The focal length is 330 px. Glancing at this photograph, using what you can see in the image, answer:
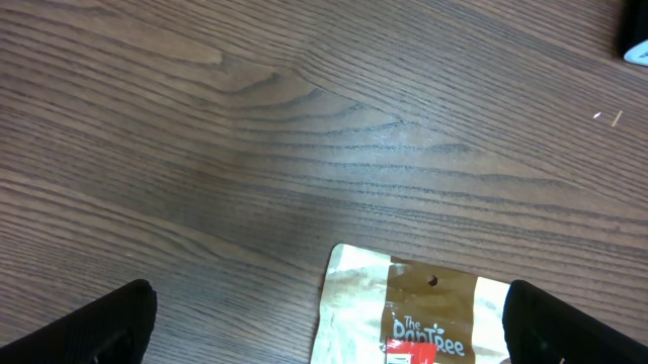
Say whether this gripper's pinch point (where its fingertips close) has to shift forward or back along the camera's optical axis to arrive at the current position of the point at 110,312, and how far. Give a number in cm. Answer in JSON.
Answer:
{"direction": "back", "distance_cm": 2.0}

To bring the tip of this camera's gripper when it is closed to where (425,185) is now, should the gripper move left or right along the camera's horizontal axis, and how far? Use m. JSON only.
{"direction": "right", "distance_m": 0.075}

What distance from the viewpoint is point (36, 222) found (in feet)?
0.739

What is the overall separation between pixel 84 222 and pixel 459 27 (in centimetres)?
30.3

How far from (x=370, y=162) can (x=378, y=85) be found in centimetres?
5.6

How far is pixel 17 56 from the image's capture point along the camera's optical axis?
21.7cm

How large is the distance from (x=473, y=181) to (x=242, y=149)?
17.3 cm

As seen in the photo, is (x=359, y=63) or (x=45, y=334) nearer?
(x=45, y=334)

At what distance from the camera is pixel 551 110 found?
0.250m

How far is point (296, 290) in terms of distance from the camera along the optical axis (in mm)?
243

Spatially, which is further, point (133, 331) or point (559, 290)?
point (559, 290)

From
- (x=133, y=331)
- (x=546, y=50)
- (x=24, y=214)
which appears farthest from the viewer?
(x=546, y=50)

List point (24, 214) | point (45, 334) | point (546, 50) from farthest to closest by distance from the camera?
point (546, 50), point (24, 214), point (45, 334)

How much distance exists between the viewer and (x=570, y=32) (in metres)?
0.247

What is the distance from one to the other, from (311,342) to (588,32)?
31.6 cm

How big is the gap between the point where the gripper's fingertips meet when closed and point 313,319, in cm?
16.5

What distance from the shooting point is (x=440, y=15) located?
238 mm

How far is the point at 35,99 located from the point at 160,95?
0.269 ft

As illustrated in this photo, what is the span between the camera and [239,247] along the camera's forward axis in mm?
238

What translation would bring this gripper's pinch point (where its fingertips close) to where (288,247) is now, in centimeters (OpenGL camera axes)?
(-2.7, -1.3, -14.5)

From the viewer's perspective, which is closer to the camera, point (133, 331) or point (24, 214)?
point (133, 331)

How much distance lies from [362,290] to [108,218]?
189mm

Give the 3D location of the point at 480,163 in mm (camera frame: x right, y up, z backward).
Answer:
(117, 15, -248)

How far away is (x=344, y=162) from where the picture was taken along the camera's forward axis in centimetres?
24.0

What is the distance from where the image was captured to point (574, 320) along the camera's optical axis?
0.070 meters

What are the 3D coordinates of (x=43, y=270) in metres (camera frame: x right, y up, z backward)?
(-0.198, -0.061, -0.228)

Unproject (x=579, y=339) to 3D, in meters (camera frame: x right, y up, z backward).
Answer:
(0.050, -0.031, -0.064)
